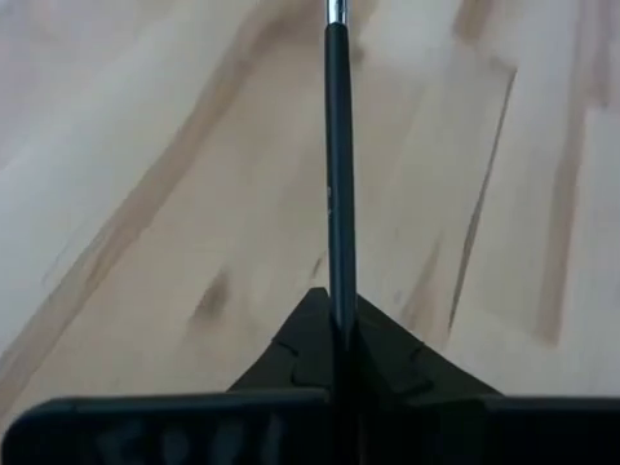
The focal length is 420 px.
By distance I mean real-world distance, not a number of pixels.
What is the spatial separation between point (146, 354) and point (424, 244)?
11.2cm

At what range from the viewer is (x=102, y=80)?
17.4cm

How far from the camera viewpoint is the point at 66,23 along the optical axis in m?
0.183

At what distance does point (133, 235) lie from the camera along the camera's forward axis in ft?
0.483

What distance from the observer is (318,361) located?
0.068 m

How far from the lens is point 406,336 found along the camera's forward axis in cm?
8.0

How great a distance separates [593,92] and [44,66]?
283mm

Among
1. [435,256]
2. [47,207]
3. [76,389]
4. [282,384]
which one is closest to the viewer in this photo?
[282,384]

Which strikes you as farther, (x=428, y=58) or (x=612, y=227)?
(x=428, y=58)

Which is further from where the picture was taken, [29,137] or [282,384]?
[29,137]

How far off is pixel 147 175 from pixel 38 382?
0.079 metres

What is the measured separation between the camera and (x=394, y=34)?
227 millimetres

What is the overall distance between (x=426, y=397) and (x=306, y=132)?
0.144 meters

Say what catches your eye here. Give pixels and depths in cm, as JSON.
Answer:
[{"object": "thin dark brush", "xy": [333, 155], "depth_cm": 9.7}]

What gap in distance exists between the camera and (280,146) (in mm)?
178

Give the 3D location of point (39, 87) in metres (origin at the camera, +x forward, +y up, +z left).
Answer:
(0.166, 0.059, 0.109)

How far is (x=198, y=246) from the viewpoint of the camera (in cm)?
15.1

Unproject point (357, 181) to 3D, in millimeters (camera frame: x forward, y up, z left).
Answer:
(178, 22, -20)
